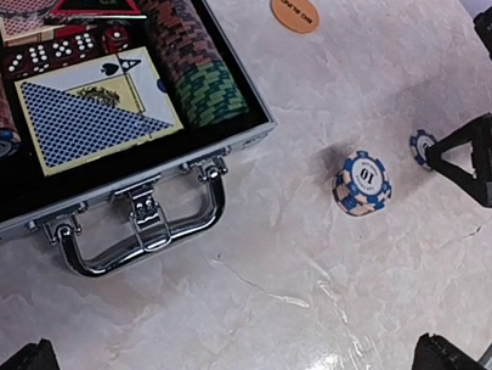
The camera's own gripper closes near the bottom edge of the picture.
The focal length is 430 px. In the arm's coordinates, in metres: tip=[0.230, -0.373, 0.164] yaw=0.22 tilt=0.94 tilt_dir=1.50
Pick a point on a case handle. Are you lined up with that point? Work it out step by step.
Case handle: pixel (156, 231)
Where the gripper would land, going straight down: (136, 350)
Error right in the picture ≈ 0.007 m
Error up in the picture ≈ 0.069 m
Picture right, in the arm's axes = (cos(yaw), sin(yaw)) = (cos(0.22), sin(0.22)) = (0.976, 0.218)
Picture up, in the arm's axes = (-sin(yaw), cos(yaw)) = (-0.218, 0.976)
Move = error right × picture right + error up × picture up = 0.007 × (0.976, 0.218) + 0.069 × (-0.218, 0.976) = (-0.008, 0.069) m
Target = tip + move = (0.230, -0.373) + (-0.008, 0.069) = (0.222, -0.304) m
Distance to move = √((-0.008)² + 0.069²) = 0.069 m
Lined up (within 0.02 m)? 0.069 ≥ 0.02, so no
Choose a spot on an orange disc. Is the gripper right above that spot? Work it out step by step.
Orange disc: pixel (293, 10)
Where the gripper would land, going straight down: (136, 350)
Error right in the picture ≈ 0.123 m
Error up in the picture ≈ 0.282 m
Picture right, in the arm's axes = (cos(yaw), sin(yaw)) = (cos(0.22), sin(0.22)) = (0.976, 0.218)
Picture up, in the arm's axes = (-sin(yaw), cos(yaw)) = (-0.218, 0.976)
Move = error right × picture right + error up × picture up = 0.123 × (0.976, 0.218) + 0.282 × (-0.218, 0.976) = (0.059, 0.302) m
Target = tip + move = (0.230, -0.373) + (0.059, 0.302) = (0.289, -0.071) m
Distance to move = √(0.059² + 0.302²) = 0.308 m
Lined up (within 0.02 m)? 0.308 ≥ 0.02, so no
